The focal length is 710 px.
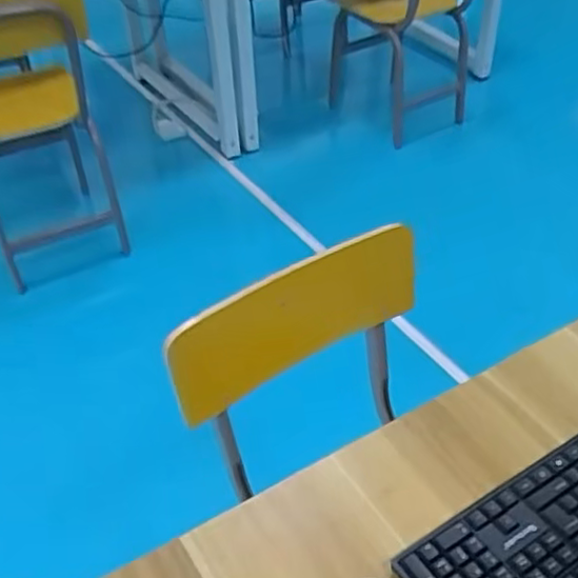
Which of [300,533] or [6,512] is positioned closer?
[300,533]

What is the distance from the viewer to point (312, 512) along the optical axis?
0.66 meters

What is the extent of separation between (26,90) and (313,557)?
1876mm

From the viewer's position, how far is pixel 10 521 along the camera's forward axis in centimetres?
219.1

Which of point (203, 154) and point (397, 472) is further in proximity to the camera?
point (203, 154)

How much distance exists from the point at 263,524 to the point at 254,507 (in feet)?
0.07

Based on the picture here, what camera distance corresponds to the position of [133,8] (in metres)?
2.63

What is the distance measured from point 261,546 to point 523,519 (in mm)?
248

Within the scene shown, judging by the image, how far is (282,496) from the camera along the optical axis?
0.68 metres

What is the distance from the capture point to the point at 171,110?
285.4 centimetres

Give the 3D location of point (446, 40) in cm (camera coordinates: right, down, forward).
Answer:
(56.1, -86.6, 255.6)

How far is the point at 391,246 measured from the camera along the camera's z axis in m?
0.91

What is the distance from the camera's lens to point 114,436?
6.830 feet

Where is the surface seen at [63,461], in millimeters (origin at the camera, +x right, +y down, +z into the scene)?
(-673, 523, 2150)

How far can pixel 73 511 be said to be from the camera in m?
2.06

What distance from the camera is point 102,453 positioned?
6.851 ft

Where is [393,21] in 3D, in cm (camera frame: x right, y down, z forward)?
(35.6, -88.8, 245.8)

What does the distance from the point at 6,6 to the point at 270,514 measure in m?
1.58

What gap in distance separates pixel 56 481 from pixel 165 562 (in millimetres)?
1645

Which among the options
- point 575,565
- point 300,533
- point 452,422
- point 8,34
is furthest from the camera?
point 8,34

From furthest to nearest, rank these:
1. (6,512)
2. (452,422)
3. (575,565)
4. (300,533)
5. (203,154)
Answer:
(203,154) > (6,512) > (452,422) > (300,533) > (575,565)

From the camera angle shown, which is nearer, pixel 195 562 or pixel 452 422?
pixel 195 562

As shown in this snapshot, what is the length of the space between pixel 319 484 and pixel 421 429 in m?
0.12
